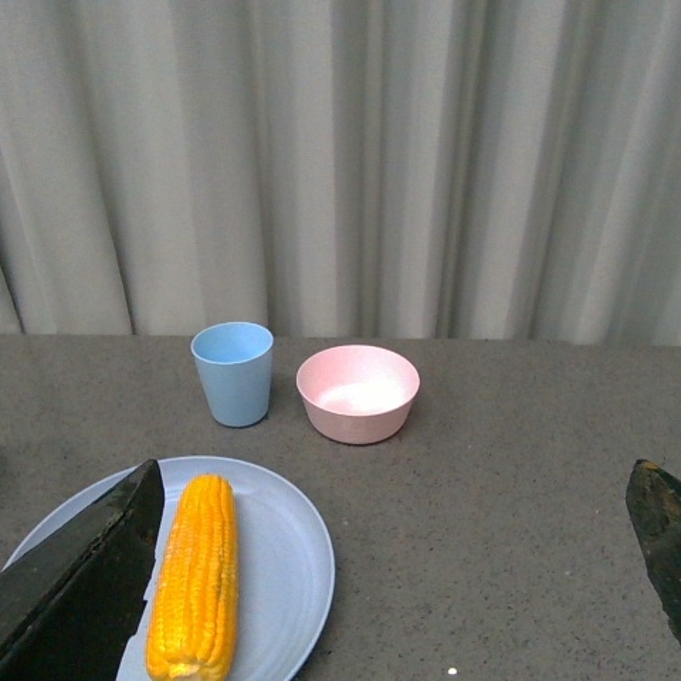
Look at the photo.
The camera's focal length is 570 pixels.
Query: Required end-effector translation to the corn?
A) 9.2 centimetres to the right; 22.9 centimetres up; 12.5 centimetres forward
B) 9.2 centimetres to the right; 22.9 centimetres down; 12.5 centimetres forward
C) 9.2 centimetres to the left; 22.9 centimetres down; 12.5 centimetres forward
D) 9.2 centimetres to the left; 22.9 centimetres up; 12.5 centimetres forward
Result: C
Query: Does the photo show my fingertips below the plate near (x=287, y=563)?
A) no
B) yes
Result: A
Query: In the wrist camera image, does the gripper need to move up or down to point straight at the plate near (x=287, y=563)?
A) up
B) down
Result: B
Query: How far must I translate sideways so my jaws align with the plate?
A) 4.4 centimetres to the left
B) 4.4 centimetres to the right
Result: A
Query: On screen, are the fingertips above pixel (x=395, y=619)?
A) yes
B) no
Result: A
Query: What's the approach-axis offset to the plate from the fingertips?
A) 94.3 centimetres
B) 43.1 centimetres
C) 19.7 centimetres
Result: C
